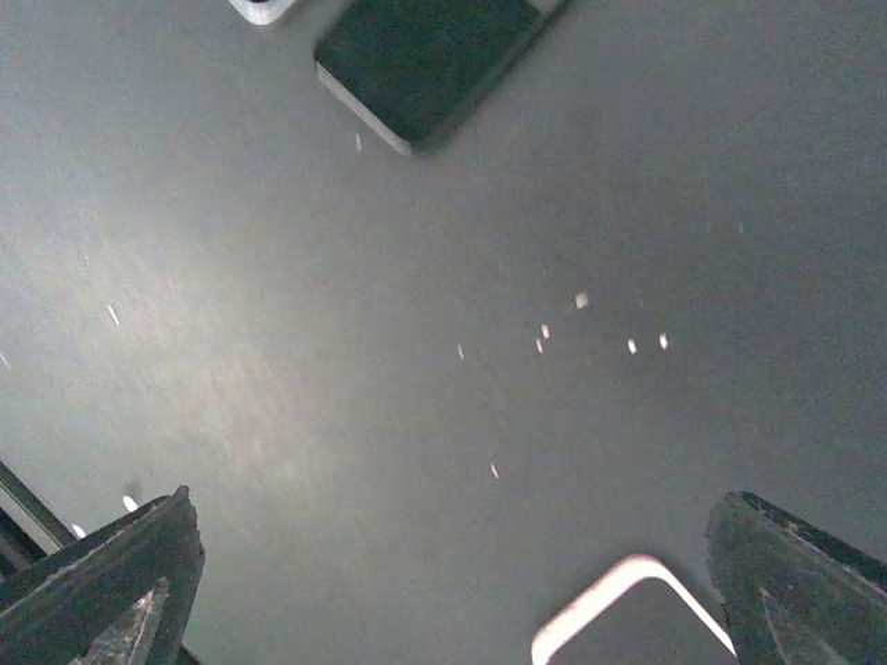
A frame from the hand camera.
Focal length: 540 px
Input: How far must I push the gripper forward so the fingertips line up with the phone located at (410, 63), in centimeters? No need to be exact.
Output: 20 centimeters
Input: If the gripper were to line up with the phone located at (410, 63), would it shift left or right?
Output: left
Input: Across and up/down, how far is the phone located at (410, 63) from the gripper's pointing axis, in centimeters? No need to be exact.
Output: left by 2 centimeters, then up by 8 centimeters
